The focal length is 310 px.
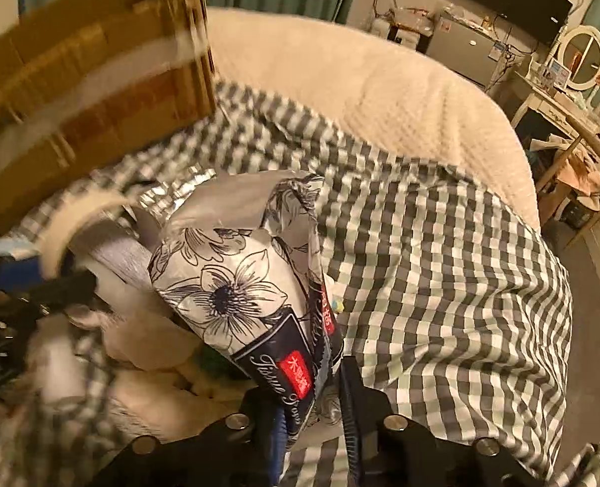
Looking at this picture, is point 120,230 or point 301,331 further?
point 120,230

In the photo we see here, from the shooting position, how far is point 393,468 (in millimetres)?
57

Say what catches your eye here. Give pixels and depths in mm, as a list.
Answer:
- checked sheet (440, 274): 217 mm
- flower-printed tissue pack (236, 294): 77 mm

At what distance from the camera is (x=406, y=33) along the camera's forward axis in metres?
1.265

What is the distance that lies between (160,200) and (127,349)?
131 mm

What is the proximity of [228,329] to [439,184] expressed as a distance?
240 mm

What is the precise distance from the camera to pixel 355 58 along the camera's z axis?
370mm

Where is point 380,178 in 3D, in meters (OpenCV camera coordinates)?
(0.076, -0.063, 0.282)

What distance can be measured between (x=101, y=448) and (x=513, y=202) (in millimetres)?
402

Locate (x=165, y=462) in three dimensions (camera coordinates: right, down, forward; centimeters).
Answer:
(-3.5, 5.3, 5.7)

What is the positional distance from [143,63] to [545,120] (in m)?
1.868

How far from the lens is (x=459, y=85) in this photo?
35.5 centimetres

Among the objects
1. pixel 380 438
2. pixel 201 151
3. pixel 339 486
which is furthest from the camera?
pixel 201 151

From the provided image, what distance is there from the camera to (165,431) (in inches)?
4.83

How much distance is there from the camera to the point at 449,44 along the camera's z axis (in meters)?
1.244

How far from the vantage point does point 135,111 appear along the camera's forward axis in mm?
222

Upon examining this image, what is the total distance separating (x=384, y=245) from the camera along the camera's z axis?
0.768 ft

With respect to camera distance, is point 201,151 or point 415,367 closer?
point 415,367
